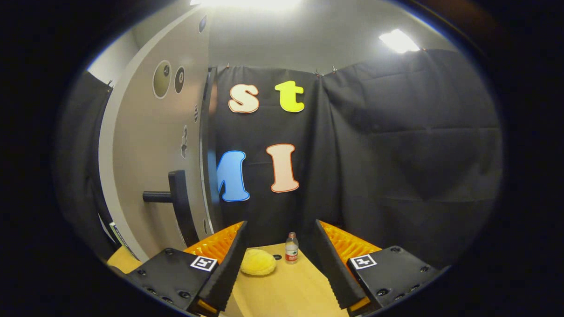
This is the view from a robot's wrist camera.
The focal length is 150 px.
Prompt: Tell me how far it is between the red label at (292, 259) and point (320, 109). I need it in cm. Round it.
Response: ~121 cm

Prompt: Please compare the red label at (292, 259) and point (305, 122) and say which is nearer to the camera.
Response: the red label at (292, 259)

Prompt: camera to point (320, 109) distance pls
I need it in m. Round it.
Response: ~1.15 m

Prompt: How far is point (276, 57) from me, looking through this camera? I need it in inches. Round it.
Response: ~45 in

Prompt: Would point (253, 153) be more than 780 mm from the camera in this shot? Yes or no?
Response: yes

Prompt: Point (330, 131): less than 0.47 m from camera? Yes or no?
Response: no

